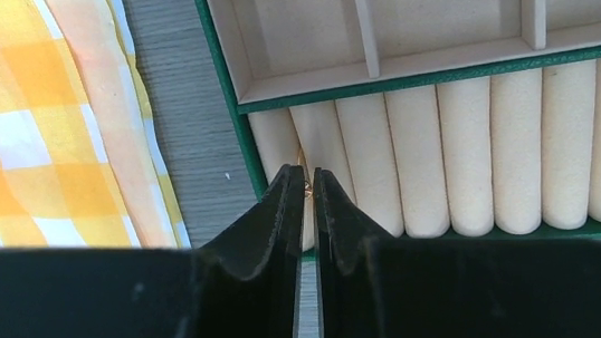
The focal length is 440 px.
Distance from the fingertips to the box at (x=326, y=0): 2.4 inches.
